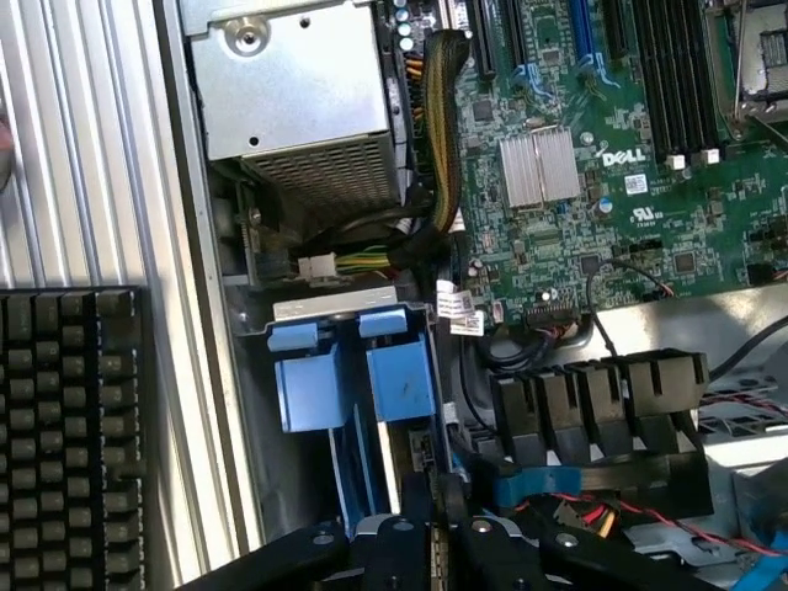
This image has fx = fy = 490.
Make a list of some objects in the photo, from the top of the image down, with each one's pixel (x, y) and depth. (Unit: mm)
black memory slot: [480, 19]; 291 mm
black memory slot: [647, 35]; 294 mm
black memory slot: [612, 36]; 295 mm
black memory slot: [669, 47]; 293 mm
black memory slot: [522, 52]; 291 mm
bundled power cable: [447, 52]; 222 mm
black memory slot: [699, 79]; 291 mm
black memory slot: [687, 81]; 292 mm
silver heat sink: [538, 166]; 290 mm
green motherboard: [701, 228]; 296 mm
black keyboard: [74, 374]; 301 mm

